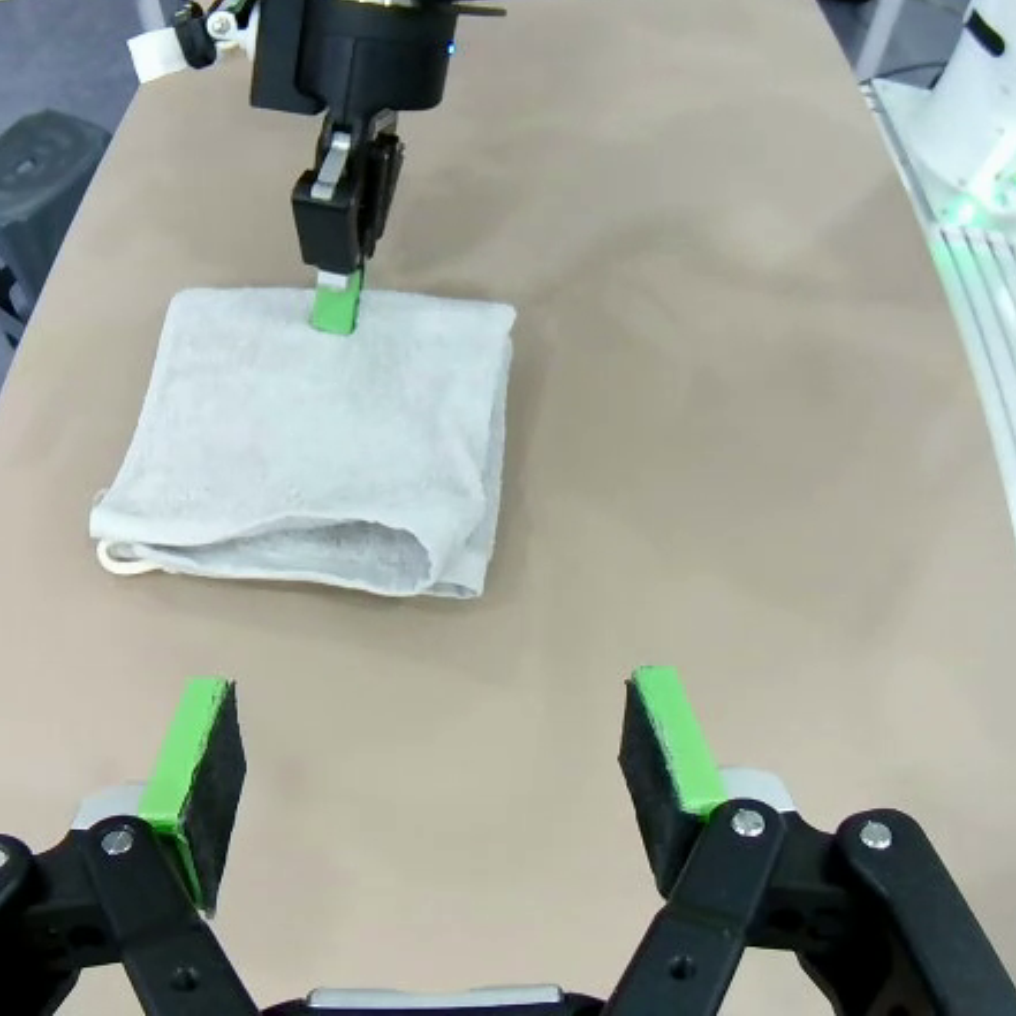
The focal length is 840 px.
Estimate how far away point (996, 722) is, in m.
0.344
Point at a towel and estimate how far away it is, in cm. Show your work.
Location: (298, 452)
Edges: (140, 422), (503, 453)
Apparent span = √((503 - 140)² + (453 - 422)²) = 364 px
Real span ≈ 19.6 cm
Depth = focal length · real span / apparent span = 840 · 19.6 / 364 = 45.2 cm
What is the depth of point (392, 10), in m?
0.323
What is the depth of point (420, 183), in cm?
52.2
